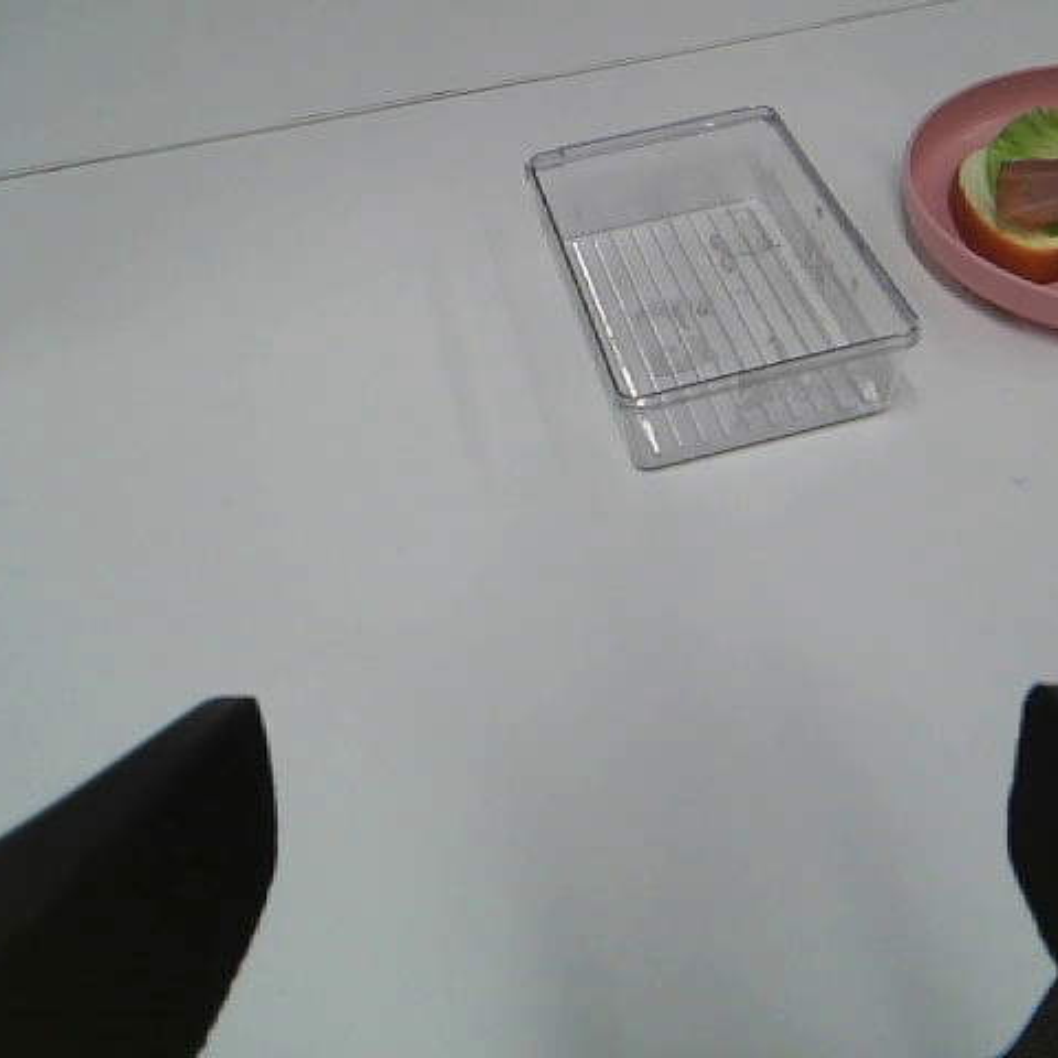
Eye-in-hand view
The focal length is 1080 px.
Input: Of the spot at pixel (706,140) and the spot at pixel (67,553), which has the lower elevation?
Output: the spot at pixel (67,553)
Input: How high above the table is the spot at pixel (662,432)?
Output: 1.6 cm
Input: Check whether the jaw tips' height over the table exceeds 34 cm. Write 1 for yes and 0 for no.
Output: 0
